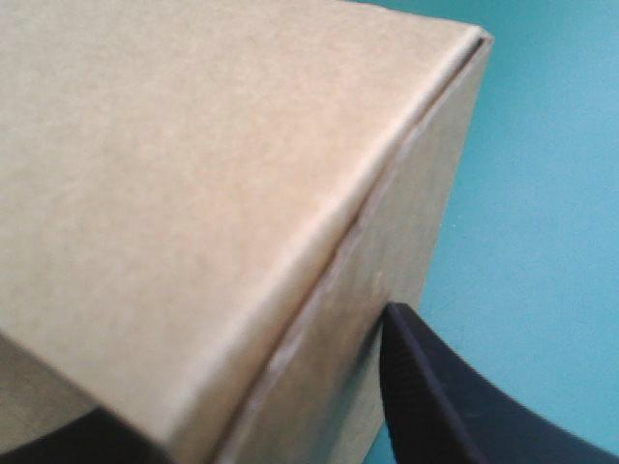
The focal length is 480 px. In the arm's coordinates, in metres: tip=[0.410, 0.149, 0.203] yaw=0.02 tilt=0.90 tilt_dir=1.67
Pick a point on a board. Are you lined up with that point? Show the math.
Board: pixel (194, 193)
Going straight down, the gripper lands at: (313, 335)
Offset right in the picture ~ -0.012 m
Offset up in the picture ~ 0.003 m
Picture right, in the arm's axes = (cos(yaw), sin(yaw)) = (cos(0.02), sin(0.02)) = (1.000, 0.020)
Picture up, in the arm's axes = (-sin(yaw), cos(yaw)) = (-0.020, 1.000)
Move = offset right * picture right + offset up * picture up = -0.012 * (1.000, 0.020) + 0.003 * (-0.020, 1.000) = (-0.012, 0.003) m
New position = tip + move = (0.410, 0.149) + (-0.012, 0.003) = (0.398, 0.152) m
Distance to move = sqrt((-0.012)**2 + 0.003**2) = 0.012 m
Lined up (within 0.02 m)? 0.012 < 0.02, so yes
